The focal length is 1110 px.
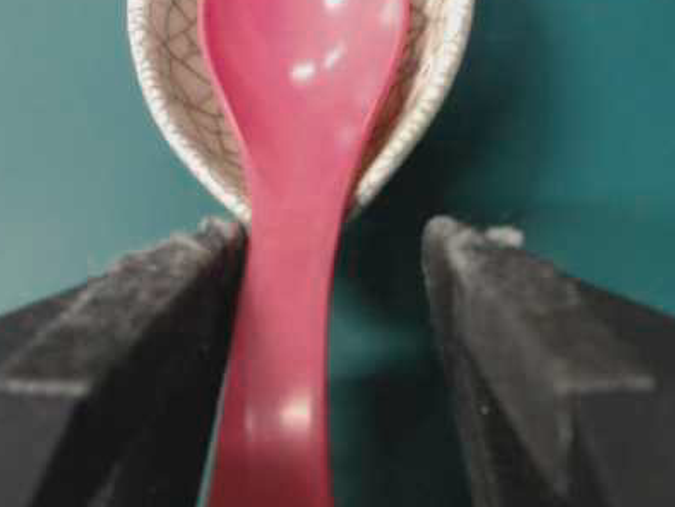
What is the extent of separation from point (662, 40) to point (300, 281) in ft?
0.325

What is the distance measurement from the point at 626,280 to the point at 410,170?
0.146 ft

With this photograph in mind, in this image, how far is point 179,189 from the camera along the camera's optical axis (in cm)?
21.1

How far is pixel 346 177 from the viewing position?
180mm

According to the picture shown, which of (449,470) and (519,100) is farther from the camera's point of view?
(519,100)

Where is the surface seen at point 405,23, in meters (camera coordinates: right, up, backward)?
(0.012, 0.041, -0.195)

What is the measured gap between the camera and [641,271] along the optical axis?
0.195 meters

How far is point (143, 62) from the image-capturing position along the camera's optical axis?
0.195m

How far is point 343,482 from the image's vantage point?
7.15 inches

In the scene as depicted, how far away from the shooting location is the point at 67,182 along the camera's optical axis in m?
0.214

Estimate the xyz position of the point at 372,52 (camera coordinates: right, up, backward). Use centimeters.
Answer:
(0.6, 3.5, -19.4)

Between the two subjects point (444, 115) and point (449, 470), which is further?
point (444, 115)

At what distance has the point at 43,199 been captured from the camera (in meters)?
0.212

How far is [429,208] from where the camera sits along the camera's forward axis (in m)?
0.205

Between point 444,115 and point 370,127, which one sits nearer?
point 370,127

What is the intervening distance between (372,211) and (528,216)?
0.028 m

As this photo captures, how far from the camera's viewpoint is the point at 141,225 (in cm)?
20.8

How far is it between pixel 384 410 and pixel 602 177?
60mm

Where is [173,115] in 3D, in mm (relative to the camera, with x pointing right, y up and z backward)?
(-28, 24, -190)

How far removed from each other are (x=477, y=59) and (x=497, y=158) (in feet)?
0.079

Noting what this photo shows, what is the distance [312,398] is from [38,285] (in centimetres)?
7.0
